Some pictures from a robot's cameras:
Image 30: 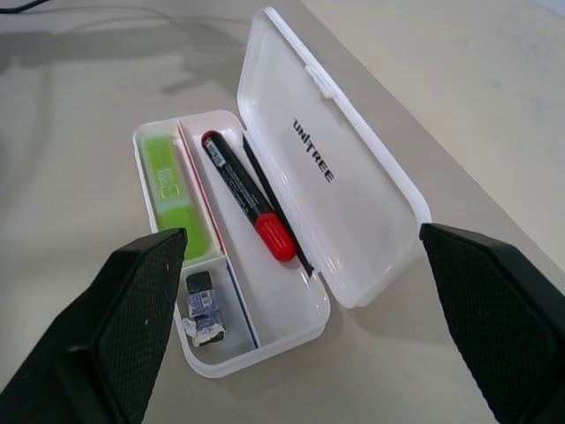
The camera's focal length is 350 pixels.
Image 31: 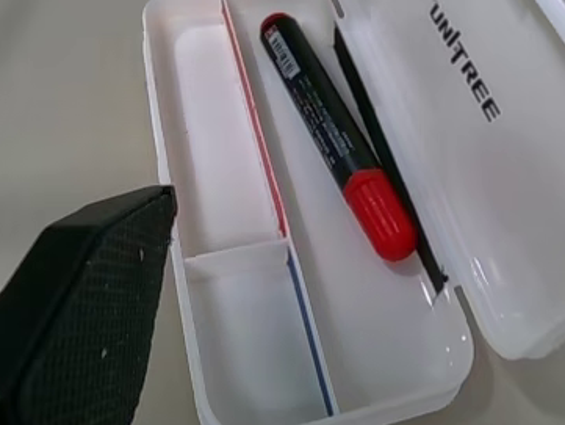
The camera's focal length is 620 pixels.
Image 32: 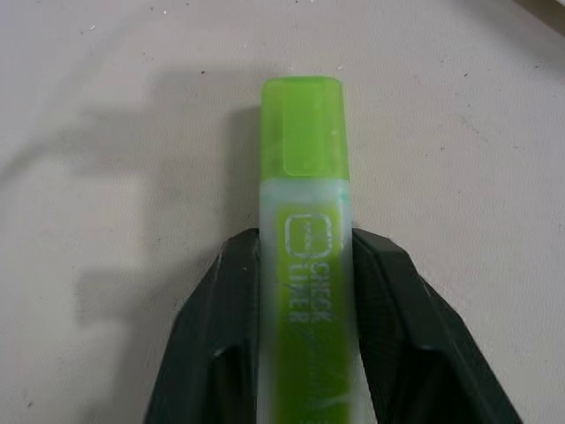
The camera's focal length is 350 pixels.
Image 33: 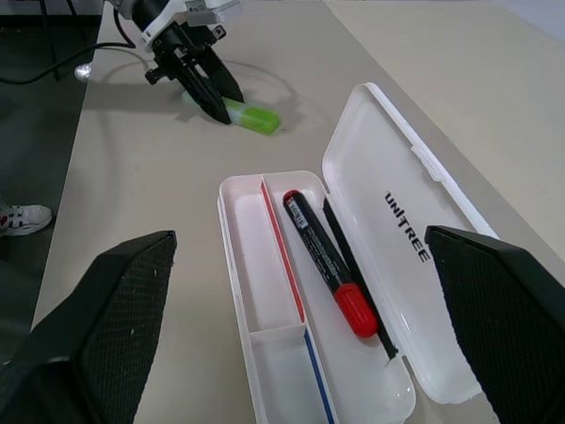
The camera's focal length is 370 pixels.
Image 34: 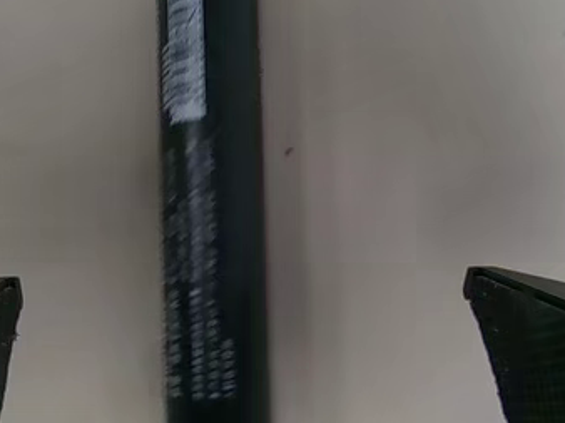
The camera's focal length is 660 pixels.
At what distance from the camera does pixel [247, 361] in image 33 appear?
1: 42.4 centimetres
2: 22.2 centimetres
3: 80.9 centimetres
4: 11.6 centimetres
2: 22.2 centimetres
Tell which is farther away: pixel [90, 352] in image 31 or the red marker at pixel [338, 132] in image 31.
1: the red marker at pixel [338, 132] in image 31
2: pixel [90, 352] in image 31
1: the red marker at pixel [338, 132] in image 31
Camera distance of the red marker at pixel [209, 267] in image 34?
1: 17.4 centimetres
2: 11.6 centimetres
2: 11.6 centimetres
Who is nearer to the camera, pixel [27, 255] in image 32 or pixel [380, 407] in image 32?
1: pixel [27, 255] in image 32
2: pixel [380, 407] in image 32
2: pixel [380, 407] in image 32
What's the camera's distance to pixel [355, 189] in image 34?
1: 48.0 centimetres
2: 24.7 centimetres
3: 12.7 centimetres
3: 12.7 centimetres
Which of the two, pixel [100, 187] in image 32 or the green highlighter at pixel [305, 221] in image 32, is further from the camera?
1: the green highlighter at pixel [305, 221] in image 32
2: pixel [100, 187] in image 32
2: pixel [100, 187] in image 32
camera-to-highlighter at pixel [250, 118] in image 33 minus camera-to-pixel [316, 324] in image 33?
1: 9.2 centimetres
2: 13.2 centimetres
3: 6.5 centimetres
2: 13.2 centimetres
